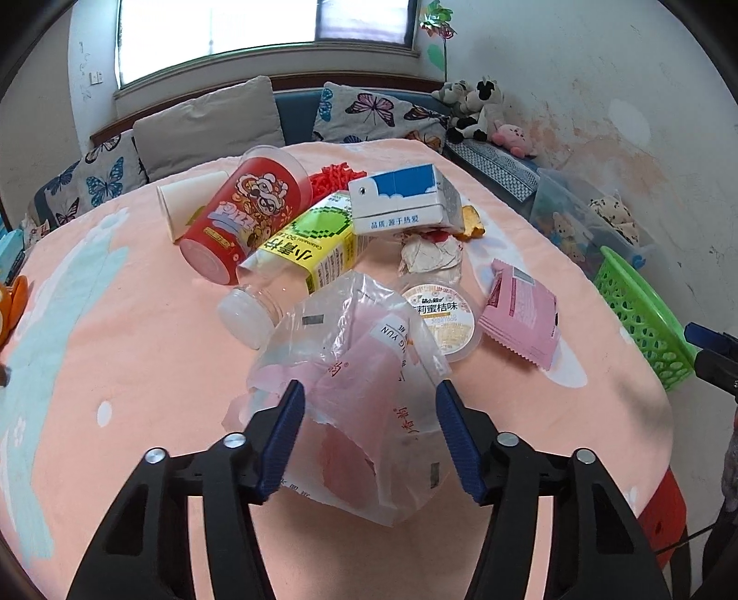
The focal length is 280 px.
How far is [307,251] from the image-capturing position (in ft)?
0.62

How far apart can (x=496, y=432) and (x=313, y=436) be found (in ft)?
0.29

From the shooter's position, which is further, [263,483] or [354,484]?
[354,484]

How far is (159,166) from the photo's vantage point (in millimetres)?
779

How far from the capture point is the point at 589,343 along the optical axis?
8.29 inches

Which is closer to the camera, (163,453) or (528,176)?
(163,453)

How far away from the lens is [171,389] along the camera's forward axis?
15.9cm

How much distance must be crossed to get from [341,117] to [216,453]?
120.7 cm

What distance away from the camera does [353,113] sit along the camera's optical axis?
37.04 inches

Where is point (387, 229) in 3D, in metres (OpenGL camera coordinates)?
(0.013, 0.056, -0.184)

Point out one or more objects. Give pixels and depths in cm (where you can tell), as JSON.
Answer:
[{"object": "yellow-green carton", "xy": [309, 244], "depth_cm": 19.3}, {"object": "blue-white carton", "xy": [401, 198], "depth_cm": 17.3}, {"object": "pink-blanketed bench", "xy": [138, 369], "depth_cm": 16.4}, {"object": "pink foil pouch", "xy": [521, 318], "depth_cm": 16.3}, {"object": "clear plastic bag", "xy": [355, 406]}, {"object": "red printed cup", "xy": [244, 216], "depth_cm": 19.9}]

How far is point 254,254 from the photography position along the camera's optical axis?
186 millimetres

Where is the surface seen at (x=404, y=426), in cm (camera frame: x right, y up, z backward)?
(1.8, -5.5, -13.0)

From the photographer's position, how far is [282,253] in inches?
7.32

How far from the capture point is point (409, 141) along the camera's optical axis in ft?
1.63

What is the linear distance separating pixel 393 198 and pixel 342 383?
0.402ft

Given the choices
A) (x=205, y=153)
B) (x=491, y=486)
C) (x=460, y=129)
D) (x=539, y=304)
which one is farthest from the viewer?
(x=460, y=129)
